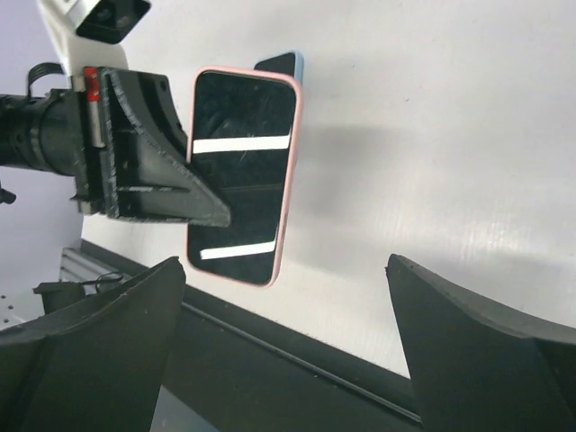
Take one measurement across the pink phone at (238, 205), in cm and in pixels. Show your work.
Actual size ≈ 14.4 cm
Endpoints: (232, 279), (249, 72)
Size in pixels = √((249 − 232)² + (279 − 72)²) = 208 px
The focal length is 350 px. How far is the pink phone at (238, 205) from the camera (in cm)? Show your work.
Distance from the camera = focal length × actual size / size in pixels = 350 × 14.4 / 208 = 24.2 cm
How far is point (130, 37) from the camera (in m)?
0.684
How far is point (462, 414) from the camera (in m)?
0.086
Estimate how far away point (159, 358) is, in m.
0.119
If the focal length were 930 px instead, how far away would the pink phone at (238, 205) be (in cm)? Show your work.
Distance from the camera = focal length × actual size / size in pixels = 930 × 14.4 / 208 = 64.4 cm
